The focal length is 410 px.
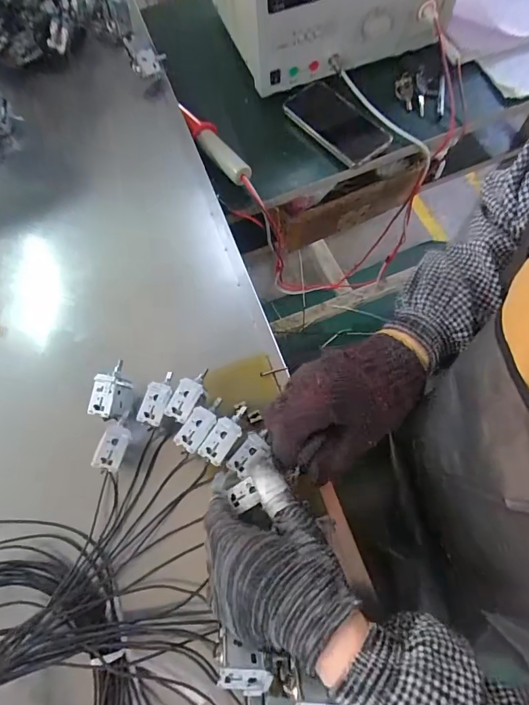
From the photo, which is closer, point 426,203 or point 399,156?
point 399,156

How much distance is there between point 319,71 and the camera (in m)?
0.636

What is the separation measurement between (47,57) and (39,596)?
715 millimetres

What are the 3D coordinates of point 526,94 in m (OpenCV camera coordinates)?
(0.402, -0.396, 0.634)

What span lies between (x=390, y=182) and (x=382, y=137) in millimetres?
86

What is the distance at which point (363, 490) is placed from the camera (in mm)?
434

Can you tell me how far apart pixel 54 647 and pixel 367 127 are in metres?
0.724

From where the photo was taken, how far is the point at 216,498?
34.1 centimetres

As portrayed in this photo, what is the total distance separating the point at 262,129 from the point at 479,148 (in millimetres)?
468

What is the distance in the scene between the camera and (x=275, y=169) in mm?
683

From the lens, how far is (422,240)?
1.403 metres

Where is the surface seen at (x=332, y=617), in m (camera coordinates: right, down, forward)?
(0.044, 0.172, 0.268)

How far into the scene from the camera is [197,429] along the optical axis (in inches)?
14.53

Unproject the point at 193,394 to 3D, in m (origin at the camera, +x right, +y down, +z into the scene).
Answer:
(-0.065, 0.038, 0.380)

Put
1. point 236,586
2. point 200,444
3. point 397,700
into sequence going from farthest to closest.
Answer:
point 200,444, point 236,586, point 397,700

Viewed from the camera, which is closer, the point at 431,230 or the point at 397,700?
the point at 397,700

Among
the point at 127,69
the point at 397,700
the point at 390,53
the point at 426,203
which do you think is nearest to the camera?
the point at 397,700

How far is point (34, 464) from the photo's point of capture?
0.606 metres

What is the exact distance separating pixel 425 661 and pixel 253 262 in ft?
3.513

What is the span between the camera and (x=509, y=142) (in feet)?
2.723

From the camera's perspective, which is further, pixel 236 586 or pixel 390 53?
pixel 390 53

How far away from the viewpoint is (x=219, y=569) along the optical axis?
300 millimetres

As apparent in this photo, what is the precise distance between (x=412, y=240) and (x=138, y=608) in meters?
1.327
